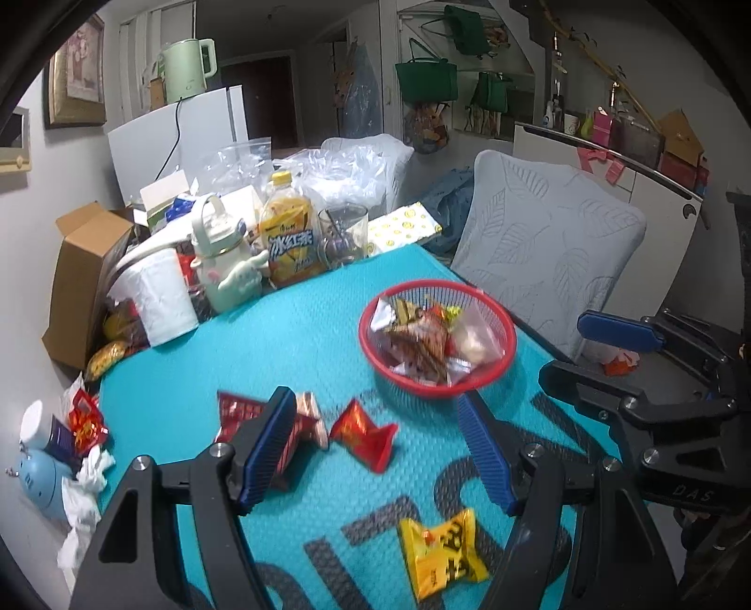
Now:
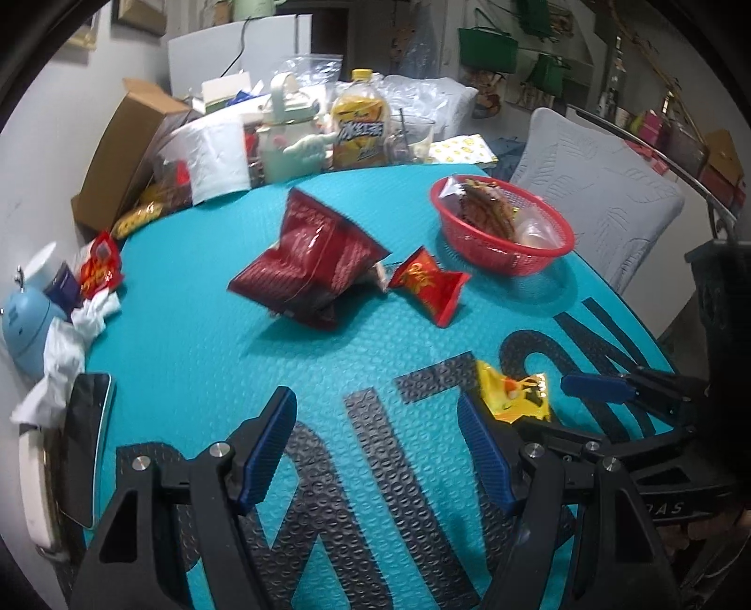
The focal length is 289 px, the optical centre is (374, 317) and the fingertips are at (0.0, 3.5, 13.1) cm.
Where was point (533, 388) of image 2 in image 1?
[454, 534]
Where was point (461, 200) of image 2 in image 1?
[390, 333]
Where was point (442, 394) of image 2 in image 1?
[381, 536]
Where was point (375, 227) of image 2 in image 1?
[316, 362]
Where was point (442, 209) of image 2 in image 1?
[371, 352]
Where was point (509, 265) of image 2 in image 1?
[445, 393]
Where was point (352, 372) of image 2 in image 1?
[306, 526]
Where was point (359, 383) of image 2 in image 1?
[312, 534]
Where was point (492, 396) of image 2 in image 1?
[415, 546]
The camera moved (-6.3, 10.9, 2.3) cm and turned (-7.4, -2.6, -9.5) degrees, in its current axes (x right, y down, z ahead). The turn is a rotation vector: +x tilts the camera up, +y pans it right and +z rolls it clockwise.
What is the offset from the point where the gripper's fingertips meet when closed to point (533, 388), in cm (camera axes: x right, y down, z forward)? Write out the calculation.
In image 1: (454, 534)
Lens distortion: too large to triangulate
Estimated depth ~ 16.3 cm
Right of the camera ~ 10.3 cm
Down from the camera ~ 4.6 cm
Offset = (right, down, depth) - fingertips = (10.3, 4.6, 16.3) - (0.0, 3.5, 13.1) = (10.3, 1.1, 3.2) cm
Between the fingers? no
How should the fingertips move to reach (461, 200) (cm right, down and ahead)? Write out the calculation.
In image 1: (390, 333)
Lens distortion: too large to triangulate
Estimated depth ~ 29.4 cm
Right of the camera ~ 9.7 cm
Down from the camera ~ -13.1 cm
Offset = (right, down, depth) - fingertips = (9.7, -13.1, 29.4) - (0.0, 3.5, 13.1) = (9.7, -16.6, 16.3) cm
Between the fingers? no
